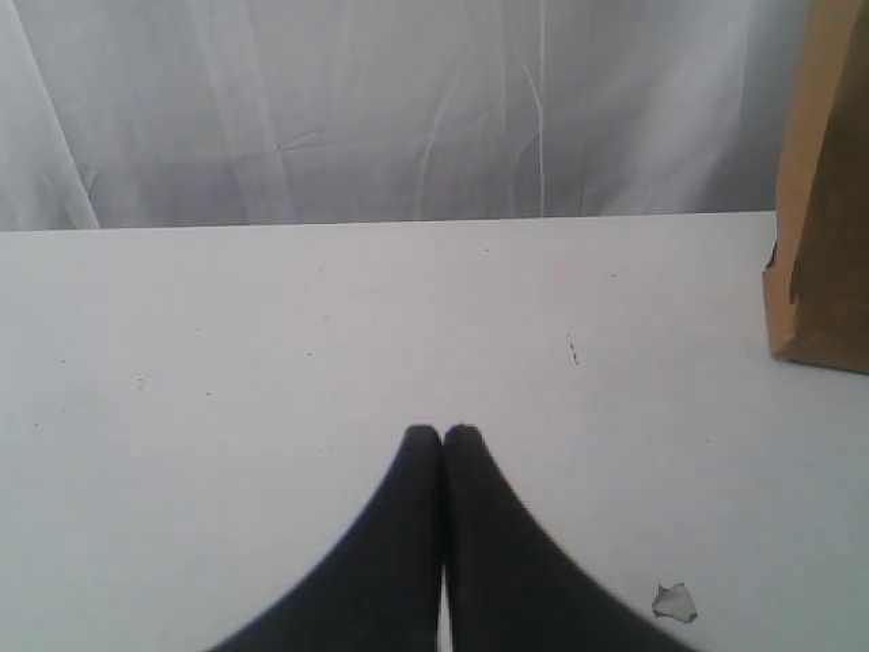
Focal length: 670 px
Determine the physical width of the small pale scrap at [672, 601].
About 0.8 inches.
